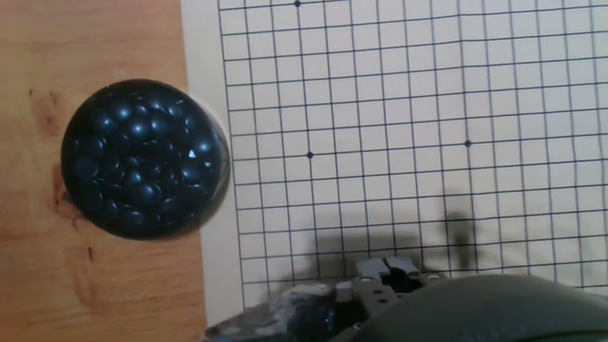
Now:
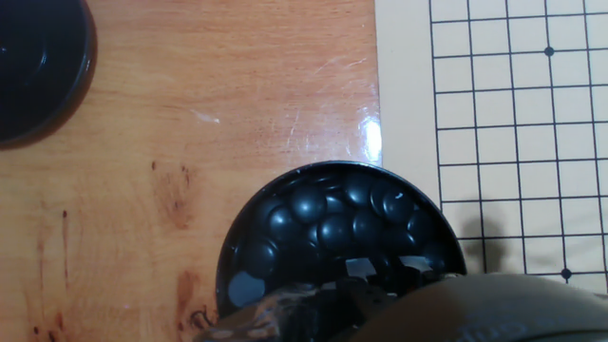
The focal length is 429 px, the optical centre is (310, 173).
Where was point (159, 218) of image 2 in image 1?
[36, 128]
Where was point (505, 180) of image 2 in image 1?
[270, 95]
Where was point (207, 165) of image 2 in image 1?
[67, 91]
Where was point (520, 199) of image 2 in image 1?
[280, 107]
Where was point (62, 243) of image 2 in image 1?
out of view
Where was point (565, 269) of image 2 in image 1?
[309, 153]
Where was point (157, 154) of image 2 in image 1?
[32, 84]
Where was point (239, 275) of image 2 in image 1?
[82, 160]
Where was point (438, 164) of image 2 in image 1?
[226, 85]
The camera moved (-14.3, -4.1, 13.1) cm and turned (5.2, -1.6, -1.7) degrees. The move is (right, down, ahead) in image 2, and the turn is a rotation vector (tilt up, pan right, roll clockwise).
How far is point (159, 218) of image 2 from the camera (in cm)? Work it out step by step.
In image 1: (36, 128)
Lens distortion: small
Corrected for the turn = (36, 128) rotated by (-5.2, 1.6, 1.7) degrees = (55, 160)
Disparity in x = 55 - 159 = -104 px
Pixels from centre = 55 - 310 = -255 px
Depth = (focal length * move right - pixels from centre * move ahead) / disparity = (429 * (-14.3) - (-255) * 13.1) / (-104) = (-6134.7 - (-3340.5)) / (-104) = -2794.2 / (-104) = 26.9 cm
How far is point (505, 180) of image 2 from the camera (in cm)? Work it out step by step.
In image 1: (270, 95)
Lens distortion: small
Corrected for the turn = (270, 95) rotated by (-5.2, 1.6, 1.7) degrees = (284, 134)
Disparity in x = 284 - 505 = -221 px
Pixels from centre = 284 - 310 = -26 px
Depth = (focal length * move right - pixels from centre * move ahead) / disparity = (429 * (-14.3) - (-26) * 13.1) / (-221) = (-6134.7 - (-340.6)) / (-221) = -5794.1 / (-221) = 26.2 cm
